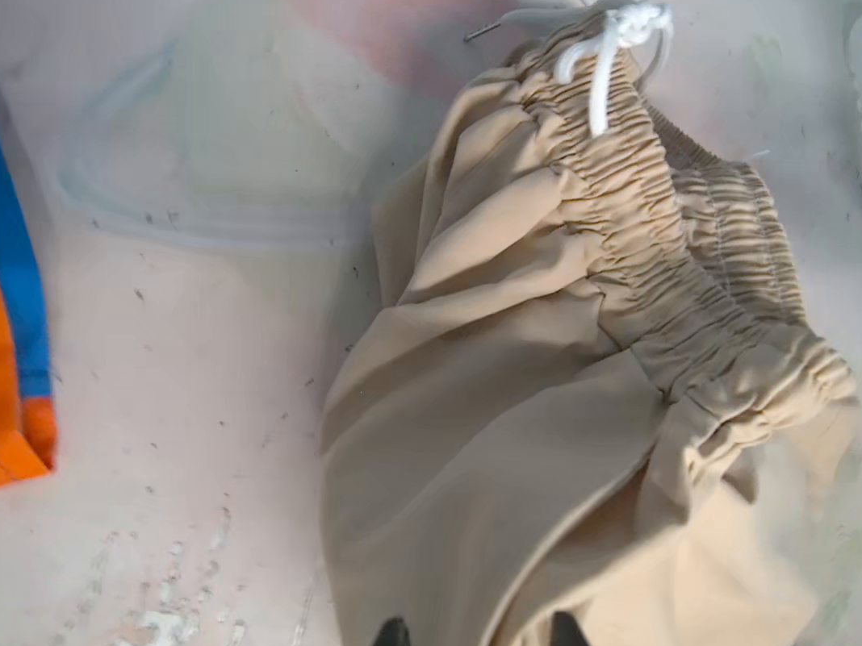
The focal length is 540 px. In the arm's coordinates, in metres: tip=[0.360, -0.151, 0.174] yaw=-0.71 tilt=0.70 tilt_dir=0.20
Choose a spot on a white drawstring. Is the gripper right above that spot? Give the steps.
White drawstring: at (637, 21)
Where the gripper would land: (297, 468)
Gap right in the picture ≈ 0.097 m
Gap up in the picture ≈ 0.159 m
Picture right, in the arm's axes = (cos(yaw), sin(yaw)) = (cos(-0.71), sin(-0.71)) = (0.758, -0.652)
Picture up, in the arm's axes = (-sin(yaw), cos(yaw)) = (0.652, 0.758)
Move = gap right × picture right + gap up × picture up = 0.097 × (0.758, -0.652) + 0.159 × (0.652, 0.758) = (0.177, 0.057) m
Goal = tip + move = (0.360, -0.151) + (0.177, 0.057) = (0.537, -0.094) m
Length of the move = √(0.177² + 0.057²) = 0.186 m
Lined up (within 0.02 m)? 0.186 ≥ 0.02, so no
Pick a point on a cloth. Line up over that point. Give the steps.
Cloth: at (578, 364)
Where the gripper would land: (297, 468)
Gap right in the picture ≈ 0.078 m
Gap up in the picture ≈ 0.042 m
Picture right, in the arm's axes = (cos(yaw), sin(yaw)) = (cos(-0.71), sin(-0.71)) = (0.758, -0.652)
Picture up, in the arm's axes = (-sin(yaw), cos(yaw)) = (0.652, 0.758)
Move = gap right × picture right + gap up × picture up = 0.078 × (0.758, -0.652) + 0.042 × (0.652, 0.758) = (0.087, -0.019) m
Goal = tip + move = (0.360, -0.151) + (0.087, -0.019) = (0.447, -0.170) m
Length of the move = √(0.087² + (-0.019)²) = 0.089 m
Already lined up (within 0.02 m)? 0.089 ≥ 0.02, so no
